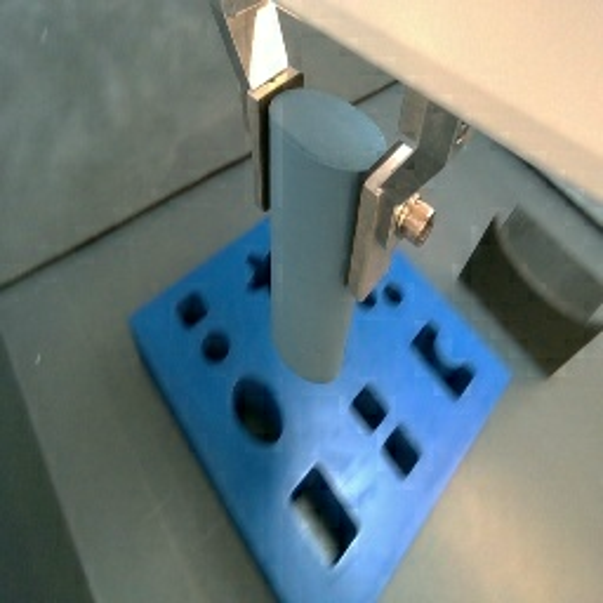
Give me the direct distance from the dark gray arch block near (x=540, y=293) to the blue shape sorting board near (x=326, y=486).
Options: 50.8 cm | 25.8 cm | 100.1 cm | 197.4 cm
25.8 cm

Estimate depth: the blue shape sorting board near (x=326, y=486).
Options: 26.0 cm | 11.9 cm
26.0 cm

